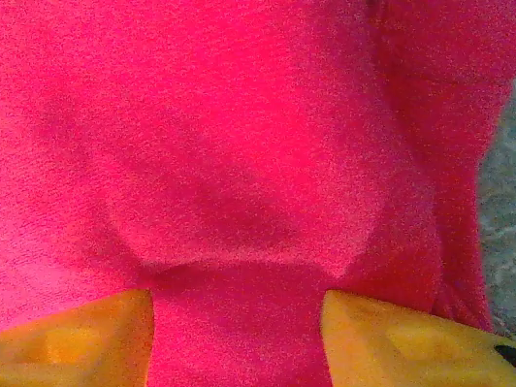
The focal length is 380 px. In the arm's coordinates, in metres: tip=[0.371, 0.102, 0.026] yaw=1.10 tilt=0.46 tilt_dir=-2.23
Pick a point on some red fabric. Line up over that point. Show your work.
Red fabric: pixel (239, 125)
Where the gripper would land: (239, 306)
Gap right in the picture ≈ -0.001 m
Gap up in the picture ≈ 0.046 m
Picture right, in the arm's axes = (cos(yaw), sin(yaw)) = (cos(1.10), sin(1.10)) = (0.454, 0.891)
Picture up, in the arm's axes = (-sin(yaw), cos(yaw)) = (-0.891, 0.454)
Move = gap right × picture right + gap up × picture up = -0.001 × (0.454, 0.891) + 0.046 × (-0.891, 0.454) = (-0.041, 0.020) m
Goal = tip + move = (0.371, 0.102) + (-0.041, 0.020) = (0.330, 0.122) m
Length of the move = √((-0.041)² + 0.020²) = 0.046 m
Already lined up (within 0.02 m)? 0.046 ≥ 0.02, so no
